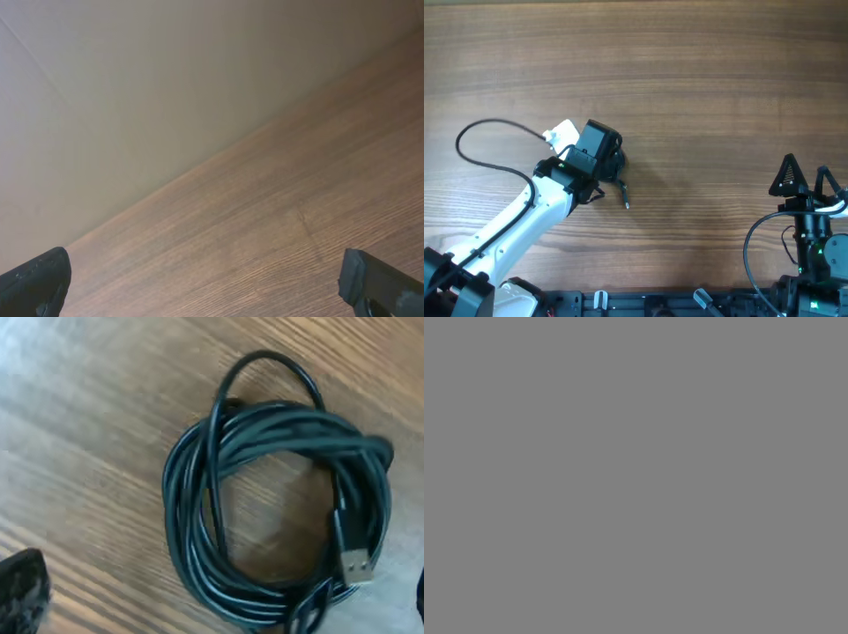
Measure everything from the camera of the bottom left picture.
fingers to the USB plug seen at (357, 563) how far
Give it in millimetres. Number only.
75
